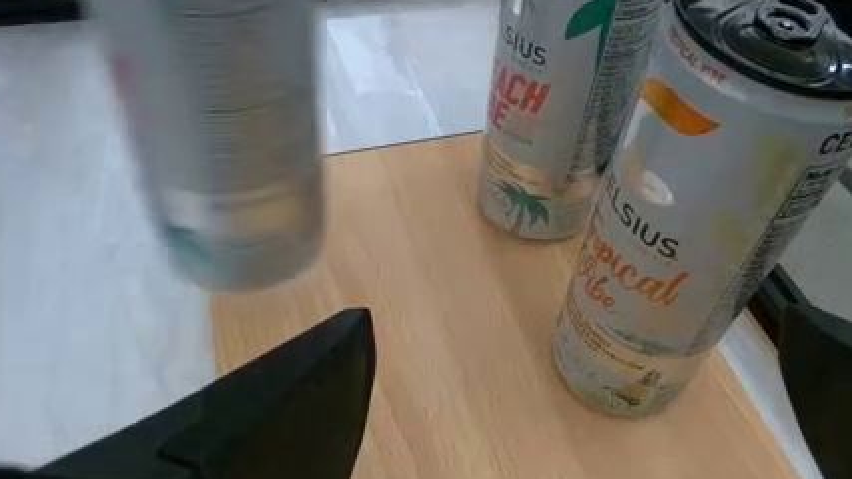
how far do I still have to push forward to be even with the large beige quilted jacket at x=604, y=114 I don't see the large beige quilted jacket anywhere in the frame.
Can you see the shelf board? Yes.
